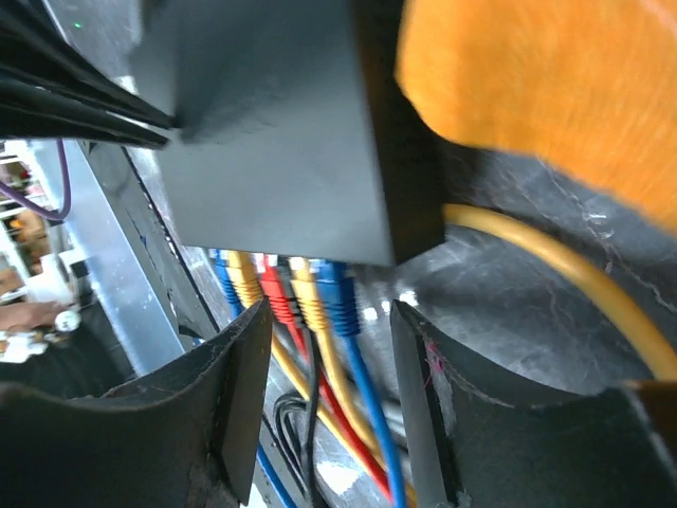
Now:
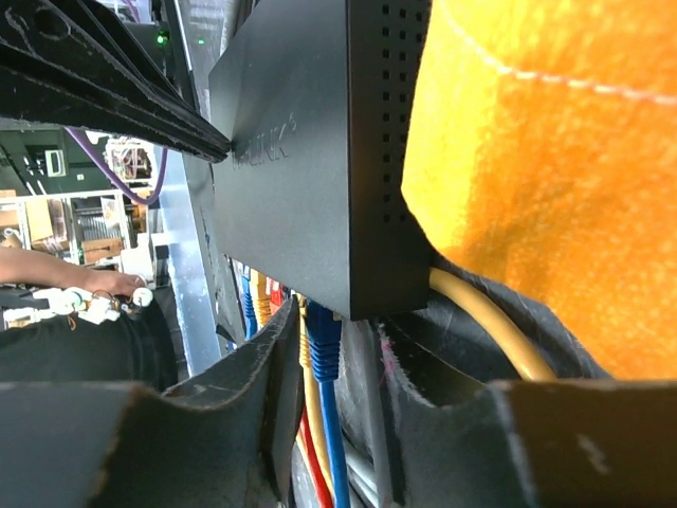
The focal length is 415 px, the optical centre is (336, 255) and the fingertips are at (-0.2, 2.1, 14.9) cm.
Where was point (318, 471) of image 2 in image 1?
[354, 435]
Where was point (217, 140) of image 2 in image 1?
[161, 125]
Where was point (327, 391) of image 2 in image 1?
[353, 346]
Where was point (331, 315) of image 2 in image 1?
[344, 273]
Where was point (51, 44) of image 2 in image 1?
out of view
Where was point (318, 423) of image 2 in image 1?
[344, 383]
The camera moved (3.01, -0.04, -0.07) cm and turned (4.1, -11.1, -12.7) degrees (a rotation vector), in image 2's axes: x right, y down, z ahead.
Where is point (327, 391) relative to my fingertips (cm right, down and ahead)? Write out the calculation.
Same point in image 1: (353, 346)
Lens distortion: small
Corrected for the turn = (353, 346) rotated by (-4.1, 11.1, 12.7) degrees = (411, 391)
Shift in x = 411 - 327 = 84 px
Pixels from centre = 411 - 336 = 75 px
Depth = (focal length * move right - pixels from centre * move ahead) / shift = (415 * 3.01 - 75 * (-0.07)) / 84 = (1249.15 - (-5.25)) / 84 = 1254.4 / 84 = 14.9 cm
Right of the camera = (x - centre x) * depth / focal length = (327 - 336) * 14.9 / 415 = -0.3 cm
Down from the camera = (y - centre y) * depth / focal length = (391 - 255) * 14.9 / 415 = 4.9 cm
Offset = (right, down, depth) - fingertips = (-0.3, 4.9, 14.9) - (-0.2, 2.1, 14.9) = (-0.1, 2.8, 0.0) cm
Would the fingertips close on that exact spot? no
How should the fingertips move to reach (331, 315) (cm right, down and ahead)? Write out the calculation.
Same point in image 1: (344, 273)
Lens distortion: small
Corrected for the turn = (344, 273) rotated by (-4.1, 11.1, 12.7) degrees = (418, 314)
Shift in x = 418 - 331 = 87 px
Pixels from centre = 418 - 336 = 82 px
Depth = (focal length * move right - pixels from centre * move ahead) / shift = (415 * 3.01 - 82 * (-0.07)) / 87 = (1249.15 - (-5.74)) / 87 = 1254.89 / 87 = 14.4 cm
Right of the camera = (x - centre x) * depth / focal length = (331 - 336) * 14.4 / 415 = -0.2 cm
Down from the camera = (y - centre y) * depth / focal length = (315 - 255) * 14.4 / 415 = 2.1 cm
Offset = (right, down, depth) - fingertips = (-0.2, 2.1, 14.4) - (-0.2, 2.1, 14.9) = (0.0, 0.0, -0.5) cm
Would the fingertips close on that exact spot? yes
